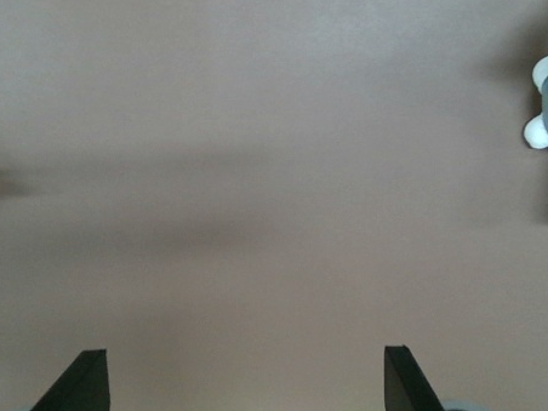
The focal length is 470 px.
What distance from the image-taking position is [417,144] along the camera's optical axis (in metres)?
0.59

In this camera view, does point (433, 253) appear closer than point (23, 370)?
Yes

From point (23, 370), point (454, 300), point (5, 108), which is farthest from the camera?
point (23, 370)

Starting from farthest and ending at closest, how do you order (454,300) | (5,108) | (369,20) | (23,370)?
(23,370) > (454,300) > (5,108) > (369,20)

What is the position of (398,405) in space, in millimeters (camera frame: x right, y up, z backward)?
(36, -58, -137)

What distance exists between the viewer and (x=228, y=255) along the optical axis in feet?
2.09

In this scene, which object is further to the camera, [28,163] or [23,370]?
[23,370]

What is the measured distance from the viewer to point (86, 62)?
1.888ft

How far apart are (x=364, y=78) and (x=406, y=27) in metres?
0.08

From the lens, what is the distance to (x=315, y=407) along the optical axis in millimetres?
695

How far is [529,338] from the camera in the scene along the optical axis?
65.7cm

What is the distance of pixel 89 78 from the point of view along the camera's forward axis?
0.58m

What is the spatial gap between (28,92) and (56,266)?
0.767ft

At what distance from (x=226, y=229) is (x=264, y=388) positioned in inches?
9.67

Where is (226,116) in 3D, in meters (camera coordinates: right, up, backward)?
(-0.060, 0.112, -0.588)

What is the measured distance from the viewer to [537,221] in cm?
61.2

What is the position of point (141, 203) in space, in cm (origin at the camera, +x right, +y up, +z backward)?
(-17.5, 0.4, -62.1)

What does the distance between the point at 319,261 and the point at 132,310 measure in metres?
0.27

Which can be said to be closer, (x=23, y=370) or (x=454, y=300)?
(x=454, y=300)

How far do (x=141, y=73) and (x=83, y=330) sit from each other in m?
0.37

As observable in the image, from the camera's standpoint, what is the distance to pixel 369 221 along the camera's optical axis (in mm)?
619

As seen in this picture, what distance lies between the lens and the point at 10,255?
64.5 centimetres

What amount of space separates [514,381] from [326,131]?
1.479 ft
